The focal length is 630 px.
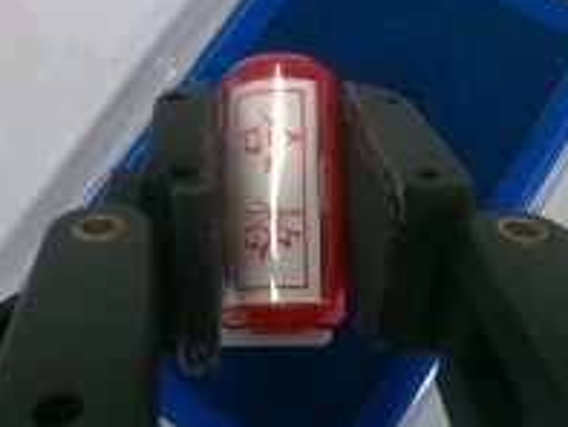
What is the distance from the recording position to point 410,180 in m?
0.083

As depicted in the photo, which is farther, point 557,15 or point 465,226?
point 557,15

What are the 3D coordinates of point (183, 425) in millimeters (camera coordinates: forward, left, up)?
(132, 21, -45)

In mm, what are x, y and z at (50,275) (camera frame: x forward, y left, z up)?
(69, 26, -7)

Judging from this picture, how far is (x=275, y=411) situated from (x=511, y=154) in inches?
3.06

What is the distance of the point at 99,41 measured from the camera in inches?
6.60

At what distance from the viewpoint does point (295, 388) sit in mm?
134

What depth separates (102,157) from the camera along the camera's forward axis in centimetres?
16.1

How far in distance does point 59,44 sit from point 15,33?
1.3cm

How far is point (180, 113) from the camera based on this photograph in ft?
0.331

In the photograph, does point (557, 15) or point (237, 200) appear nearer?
point (237, 200)

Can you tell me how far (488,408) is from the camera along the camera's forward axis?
0.078m

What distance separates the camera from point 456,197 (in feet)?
0.274

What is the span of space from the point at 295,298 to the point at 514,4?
9.9cm

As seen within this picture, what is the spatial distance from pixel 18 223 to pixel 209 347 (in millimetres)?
88

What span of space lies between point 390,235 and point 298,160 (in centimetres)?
2.5

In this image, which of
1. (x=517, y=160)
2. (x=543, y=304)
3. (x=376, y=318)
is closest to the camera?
(x=543, y=304)

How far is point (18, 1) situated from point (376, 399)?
0.141 meters

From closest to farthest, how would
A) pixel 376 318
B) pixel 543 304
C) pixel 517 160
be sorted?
pixel 543 304 → pixel 376 318 → pixel 517 160

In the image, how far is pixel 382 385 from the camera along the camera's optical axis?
0.134 meters

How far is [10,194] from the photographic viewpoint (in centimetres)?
15.8

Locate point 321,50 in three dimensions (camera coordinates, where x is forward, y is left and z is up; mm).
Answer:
(151, -9, 39)

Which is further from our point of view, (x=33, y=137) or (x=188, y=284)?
(x=33, y=137)
